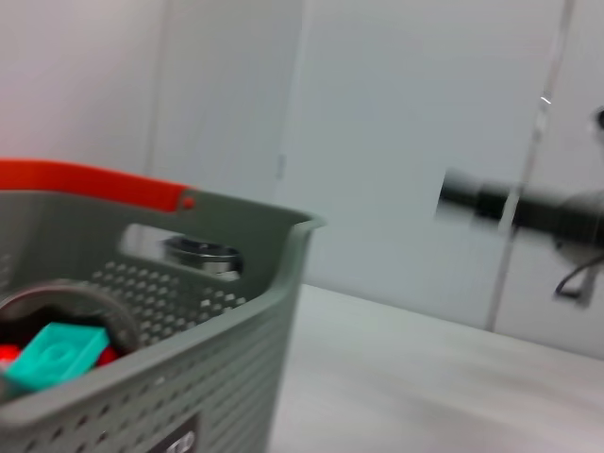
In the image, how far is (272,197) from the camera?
3.300 ft

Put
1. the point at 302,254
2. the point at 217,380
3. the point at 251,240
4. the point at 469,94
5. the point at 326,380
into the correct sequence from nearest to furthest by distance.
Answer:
the point at 217,380 → the point at 302,254 → the point at 251,240 → the point at 326,380 → the point at 469,94

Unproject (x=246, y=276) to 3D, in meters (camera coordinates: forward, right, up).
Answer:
(0.425, -0.037, -0.034)

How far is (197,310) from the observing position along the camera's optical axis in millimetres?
445

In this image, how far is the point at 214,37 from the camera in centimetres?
72.2

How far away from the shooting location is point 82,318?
322 millimetres

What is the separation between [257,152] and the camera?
0.903m

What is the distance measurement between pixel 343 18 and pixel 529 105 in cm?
32.6

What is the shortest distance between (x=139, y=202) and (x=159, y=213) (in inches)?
0.78

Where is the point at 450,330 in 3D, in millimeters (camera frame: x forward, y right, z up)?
(851, 227, -148)

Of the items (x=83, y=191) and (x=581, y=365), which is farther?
(x=581, y=365)

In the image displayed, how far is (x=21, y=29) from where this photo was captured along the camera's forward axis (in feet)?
1.491

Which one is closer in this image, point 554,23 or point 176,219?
point 176,219

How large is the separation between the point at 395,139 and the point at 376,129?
0.037 metres

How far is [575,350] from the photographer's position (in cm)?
85.5

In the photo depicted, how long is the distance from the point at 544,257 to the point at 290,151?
0.441 meters

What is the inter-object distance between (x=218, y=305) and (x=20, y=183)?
0.588ft

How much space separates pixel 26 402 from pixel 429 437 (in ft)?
1.408

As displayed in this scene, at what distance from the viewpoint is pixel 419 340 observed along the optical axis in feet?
2.577

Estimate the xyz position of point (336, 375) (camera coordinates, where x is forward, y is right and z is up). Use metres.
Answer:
(0.628, 0.044, -0.158)

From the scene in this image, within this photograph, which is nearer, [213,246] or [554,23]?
[213,246]

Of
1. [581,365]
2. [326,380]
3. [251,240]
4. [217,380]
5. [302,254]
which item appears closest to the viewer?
[217,380]

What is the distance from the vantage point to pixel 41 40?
475 millimetres
